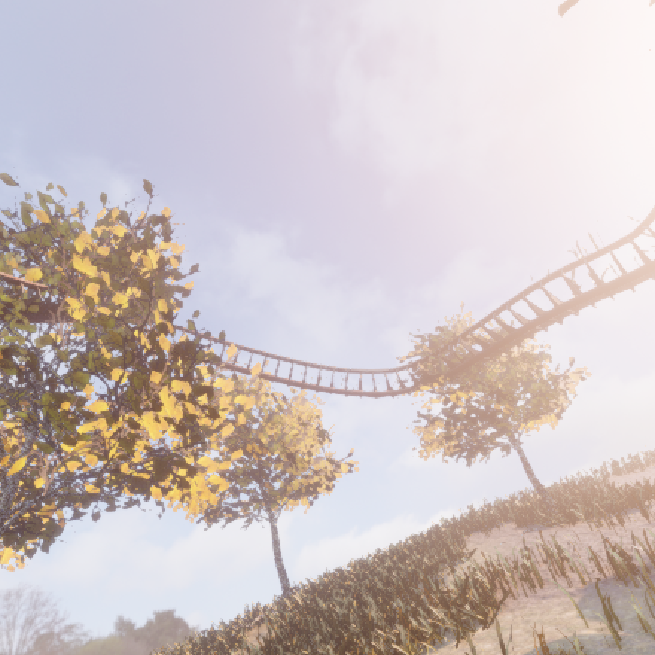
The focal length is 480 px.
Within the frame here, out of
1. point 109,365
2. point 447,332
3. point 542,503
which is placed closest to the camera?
point 109,365

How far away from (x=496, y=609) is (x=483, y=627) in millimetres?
1250

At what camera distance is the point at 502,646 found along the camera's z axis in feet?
28.7

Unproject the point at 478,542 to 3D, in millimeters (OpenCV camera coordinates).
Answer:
(7782, 11354, 25483)

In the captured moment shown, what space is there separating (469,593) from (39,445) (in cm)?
1403

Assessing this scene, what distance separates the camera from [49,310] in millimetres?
18409

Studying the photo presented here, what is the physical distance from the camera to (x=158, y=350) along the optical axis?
49.7 feet

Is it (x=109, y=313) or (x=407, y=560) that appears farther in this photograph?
(x=407, y=560)

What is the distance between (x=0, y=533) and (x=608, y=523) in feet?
71.2

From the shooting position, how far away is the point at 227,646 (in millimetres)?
20922

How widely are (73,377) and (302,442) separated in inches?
647

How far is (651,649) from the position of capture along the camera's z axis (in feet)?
28.8

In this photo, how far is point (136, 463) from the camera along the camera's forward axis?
635 inches

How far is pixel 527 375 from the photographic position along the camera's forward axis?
26.4 meters

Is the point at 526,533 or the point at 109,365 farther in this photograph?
the point at 526,533

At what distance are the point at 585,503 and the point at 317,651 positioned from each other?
14569 mm

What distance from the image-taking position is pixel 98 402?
47.7 feet

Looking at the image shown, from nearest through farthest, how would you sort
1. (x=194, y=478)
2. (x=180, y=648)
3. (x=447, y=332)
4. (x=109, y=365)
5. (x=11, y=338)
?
(x=11, y=338)
(x=109, y=365)
(x=194, y=478)
(x=180, y=648)
(x=447, y=332)

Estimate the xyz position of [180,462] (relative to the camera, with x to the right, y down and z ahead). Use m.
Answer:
(-5.42, 4.97, 16.94)

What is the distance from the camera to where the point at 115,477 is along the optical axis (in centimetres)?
1666

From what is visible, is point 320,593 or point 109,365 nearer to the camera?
point 109,365

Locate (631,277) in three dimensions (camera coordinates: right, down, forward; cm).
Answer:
(1160, -186, 1938)

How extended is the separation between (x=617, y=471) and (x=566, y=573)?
23.3 metres
